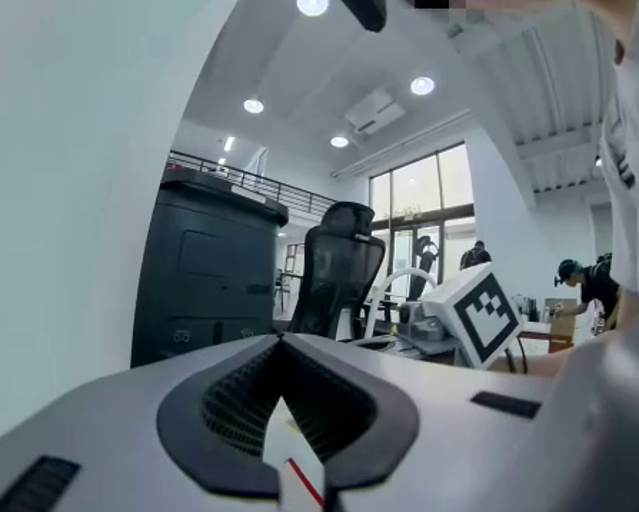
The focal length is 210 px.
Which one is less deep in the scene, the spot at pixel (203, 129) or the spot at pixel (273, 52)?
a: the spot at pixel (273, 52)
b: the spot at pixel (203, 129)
a
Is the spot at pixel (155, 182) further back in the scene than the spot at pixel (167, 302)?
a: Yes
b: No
b
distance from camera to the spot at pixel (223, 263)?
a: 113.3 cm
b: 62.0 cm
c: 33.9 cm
b
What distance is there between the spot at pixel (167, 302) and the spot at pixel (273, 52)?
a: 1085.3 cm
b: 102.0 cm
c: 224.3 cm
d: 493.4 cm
d
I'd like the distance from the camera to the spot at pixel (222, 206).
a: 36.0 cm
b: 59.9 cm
b
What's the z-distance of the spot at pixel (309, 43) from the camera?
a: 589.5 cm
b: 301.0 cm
b
